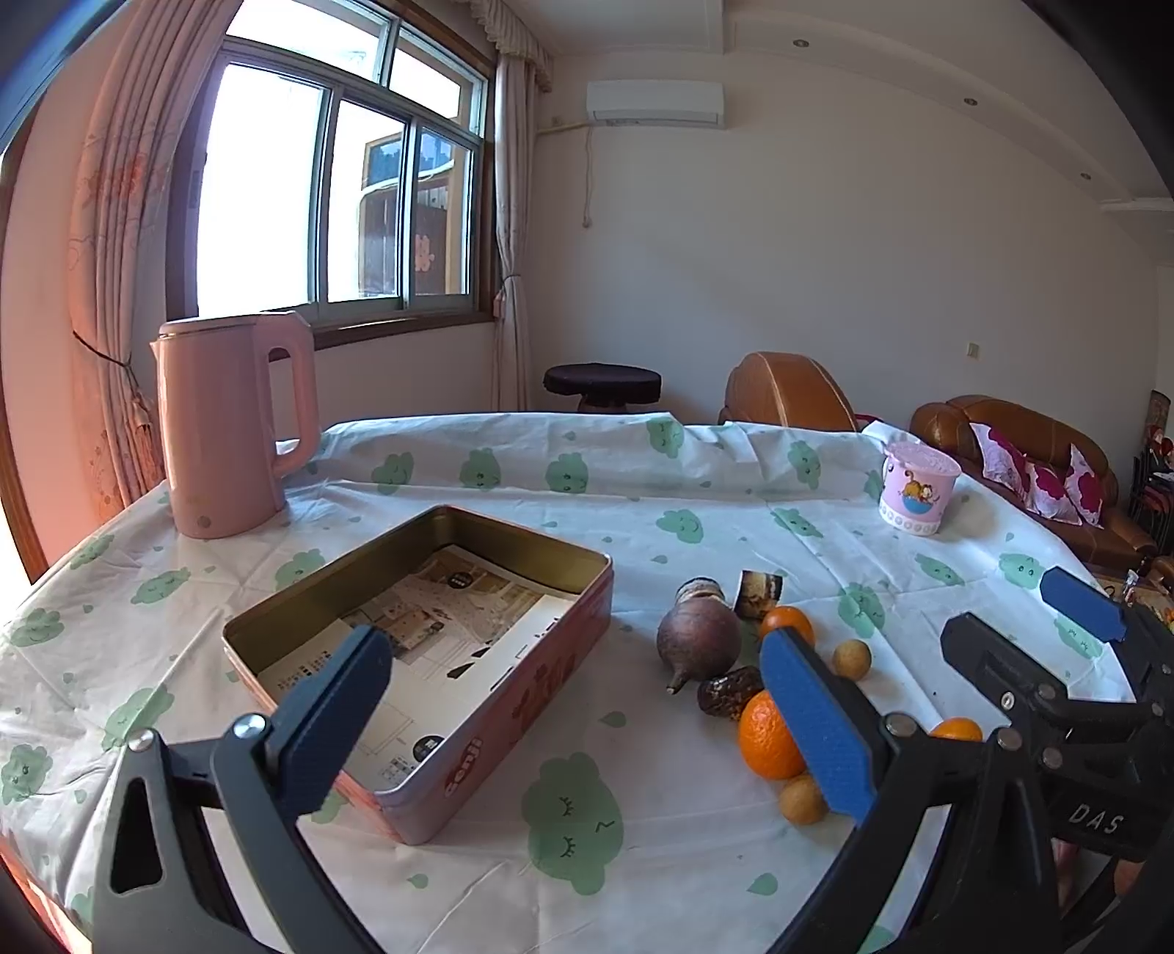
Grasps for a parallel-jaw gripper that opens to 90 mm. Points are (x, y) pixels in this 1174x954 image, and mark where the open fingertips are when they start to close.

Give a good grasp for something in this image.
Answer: [[488, 680], [580, 708]]

